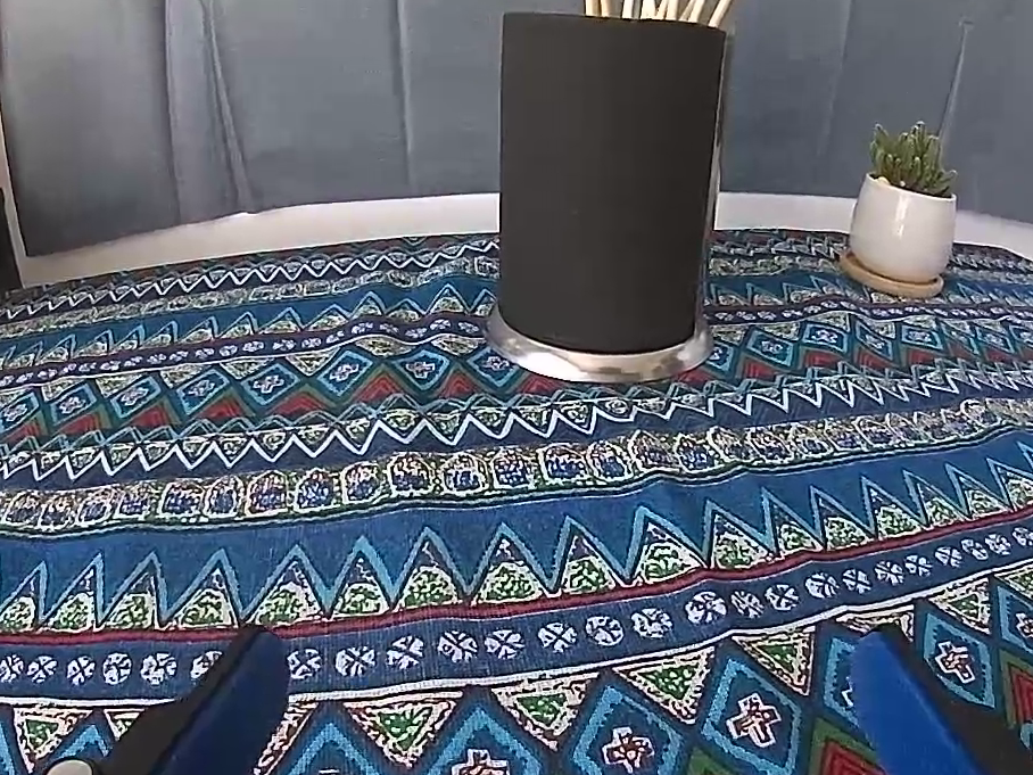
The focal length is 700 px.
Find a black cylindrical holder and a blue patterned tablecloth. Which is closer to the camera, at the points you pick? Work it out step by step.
Black cylindrical holder: at (606, 183), depth ≈ 28.1 cm
Blue patterned tablecloth: at (456, 491), depth ≈ 25.0 cm
Comparison: 25.0 < 28.1
Answer: blue patterned tablecloth
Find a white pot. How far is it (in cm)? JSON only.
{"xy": [903, 223], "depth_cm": 43.3}
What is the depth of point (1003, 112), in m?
0.620
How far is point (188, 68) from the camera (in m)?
0.462
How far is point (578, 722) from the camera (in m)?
0.172
